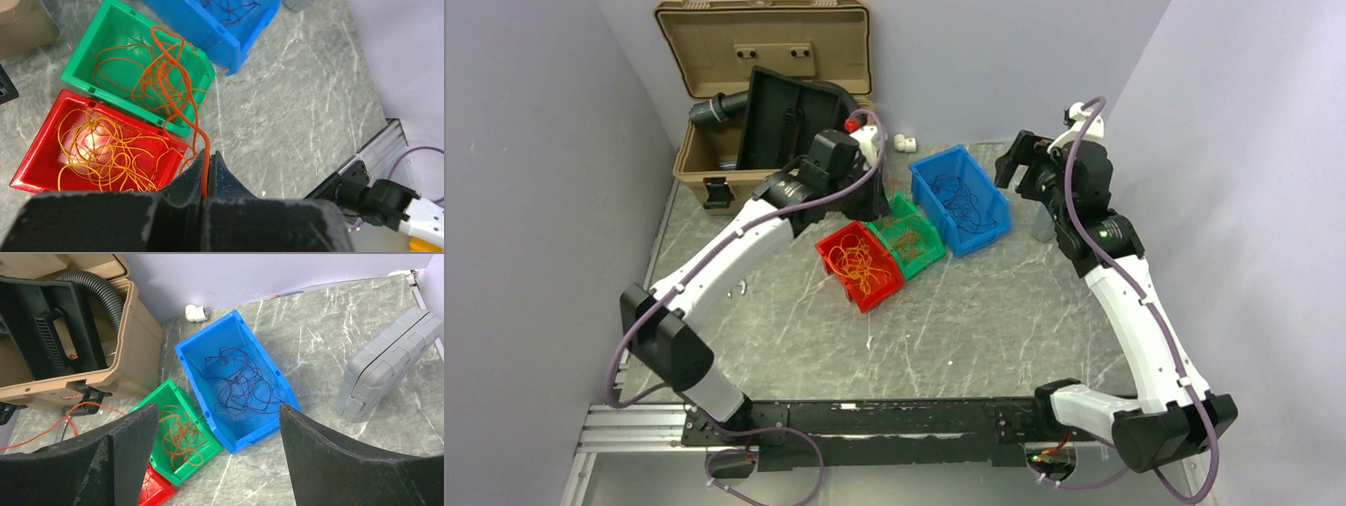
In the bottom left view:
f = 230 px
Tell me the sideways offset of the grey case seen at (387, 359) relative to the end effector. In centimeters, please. For the grey case seen at (387, 359): 19.4 cm to the right.
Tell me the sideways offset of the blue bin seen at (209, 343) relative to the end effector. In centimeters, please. For the blue bin seen at (209, 343): 3.2 cm to the left.
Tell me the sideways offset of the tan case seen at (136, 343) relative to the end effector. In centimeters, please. For the tan case seen at (136, 343): 19.5 cm to the left.
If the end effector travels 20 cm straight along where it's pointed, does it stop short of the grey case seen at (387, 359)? no
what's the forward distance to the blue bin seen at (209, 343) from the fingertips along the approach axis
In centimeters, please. 30.1 cm or so.
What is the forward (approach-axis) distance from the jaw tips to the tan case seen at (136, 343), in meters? 0.302 m along the approach axis.
